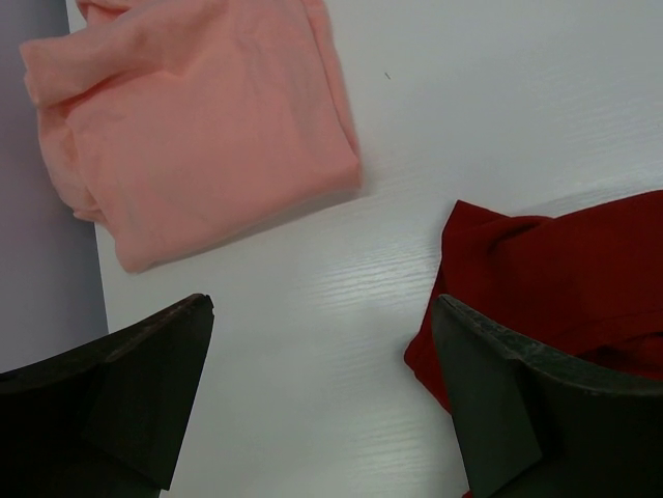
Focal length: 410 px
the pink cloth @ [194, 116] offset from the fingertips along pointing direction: 0.18 metres
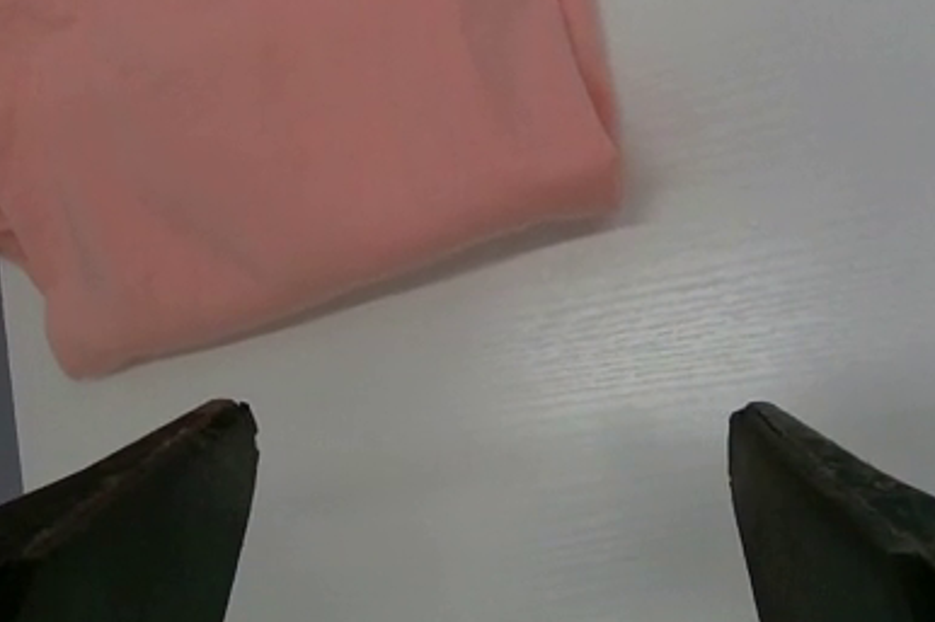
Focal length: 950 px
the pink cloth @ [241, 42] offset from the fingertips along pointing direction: 0.17 metres
